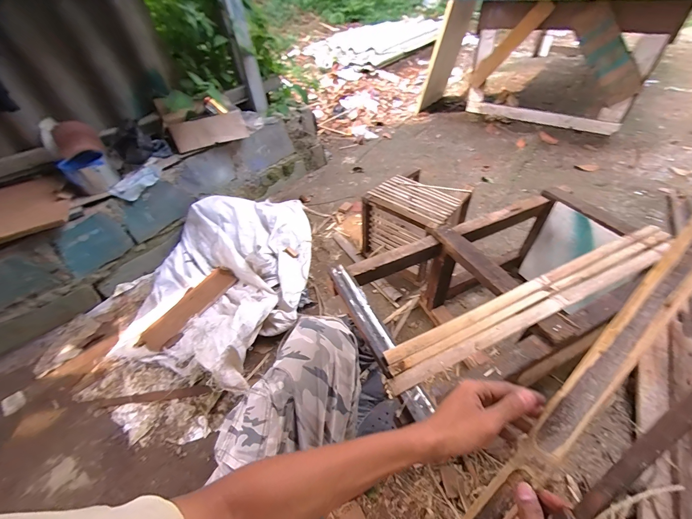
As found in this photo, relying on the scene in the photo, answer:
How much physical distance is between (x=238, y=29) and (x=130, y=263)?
1.230 m

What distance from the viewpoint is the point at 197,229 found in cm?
133.6

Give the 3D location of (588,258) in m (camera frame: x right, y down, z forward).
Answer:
(0.605, -0.003, 0.734)

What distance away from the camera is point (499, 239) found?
1298 millimetres

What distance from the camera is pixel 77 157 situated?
1117 mm

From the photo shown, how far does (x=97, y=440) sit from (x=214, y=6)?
6.155 ft

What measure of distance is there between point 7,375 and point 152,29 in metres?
1.652

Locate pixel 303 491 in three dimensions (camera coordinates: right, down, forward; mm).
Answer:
(-46, 253, 320)

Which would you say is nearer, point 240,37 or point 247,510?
point 247,510

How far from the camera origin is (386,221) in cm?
135.0

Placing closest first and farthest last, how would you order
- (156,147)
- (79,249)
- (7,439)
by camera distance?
(7,439) → (79,249) → (156,147)

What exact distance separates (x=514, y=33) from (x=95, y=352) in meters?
2.749

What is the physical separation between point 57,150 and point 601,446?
2012mm

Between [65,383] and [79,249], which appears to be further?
[79,249]

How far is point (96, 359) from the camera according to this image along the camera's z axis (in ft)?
3.505

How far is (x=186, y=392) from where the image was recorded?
3.141 ft

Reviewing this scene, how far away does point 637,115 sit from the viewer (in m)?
1.962

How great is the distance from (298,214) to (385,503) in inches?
46.93

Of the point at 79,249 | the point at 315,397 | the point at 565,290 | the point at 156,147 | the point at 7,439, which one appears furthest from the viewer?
the point at 156,147

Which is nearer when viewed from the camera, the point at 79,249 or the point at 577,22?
the point at 79,249

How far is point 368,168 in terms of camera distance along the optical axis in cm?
190.5

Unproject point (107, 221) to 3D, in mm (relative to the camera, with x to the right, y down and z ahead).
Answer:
(-933, -147, 1151)

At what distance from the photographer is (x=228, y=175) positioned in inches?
58.38
